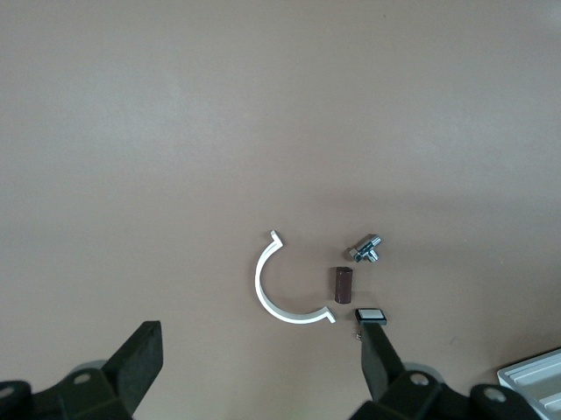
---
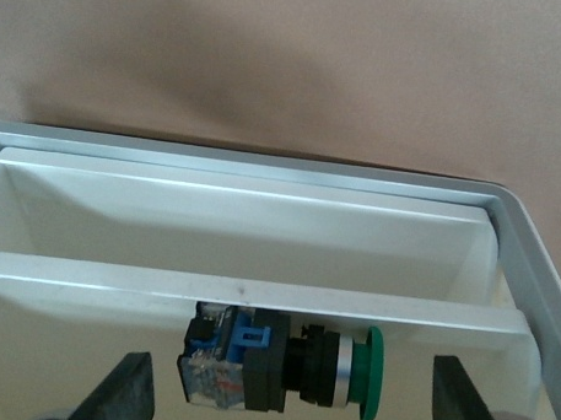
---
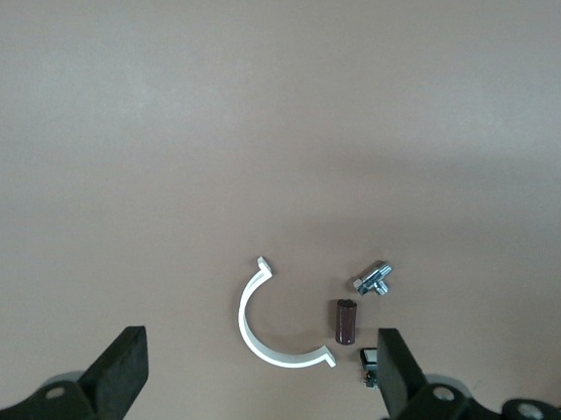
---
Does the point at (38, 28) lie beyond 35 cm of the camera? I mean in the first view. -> yes
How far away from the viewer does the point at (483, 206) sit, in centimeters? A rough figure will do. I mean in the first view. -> about 61 cm
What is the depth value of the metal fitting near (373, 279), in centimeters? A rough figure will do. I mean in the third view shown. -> about 57 cm
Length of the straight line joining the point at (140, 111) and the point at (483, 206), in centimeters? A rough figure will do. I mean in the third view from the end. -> about 62 cm
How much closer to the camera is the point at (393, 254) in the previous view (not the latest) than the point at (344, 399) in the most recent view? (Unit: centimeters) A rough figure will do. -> 36 cm
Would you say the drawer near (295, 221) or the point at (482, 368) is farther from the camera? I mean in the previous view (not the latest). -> the drawer near (295, 221)
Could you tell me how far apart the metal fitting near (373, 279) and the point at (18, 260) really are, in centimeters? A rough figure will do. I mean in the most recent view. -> about 51 cm
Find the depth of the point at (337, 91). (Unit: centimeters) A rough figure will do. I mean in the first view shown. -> about 57 cm
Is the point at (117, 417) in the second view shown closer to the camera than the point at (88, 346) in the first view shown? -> yes
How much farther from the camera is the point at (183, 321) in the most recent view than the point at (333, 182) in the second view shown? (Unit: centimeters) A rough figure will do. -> 35 cm
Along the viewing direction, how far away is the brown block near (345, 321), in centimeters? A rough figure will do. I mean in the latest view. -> about 58 cm
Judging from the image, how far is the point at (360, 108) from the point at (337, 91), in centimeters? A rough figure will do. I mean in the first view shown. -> about 5 cm
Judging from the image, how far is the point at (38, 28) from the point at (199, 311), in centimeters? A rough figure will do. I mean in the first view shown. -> about 53 cm
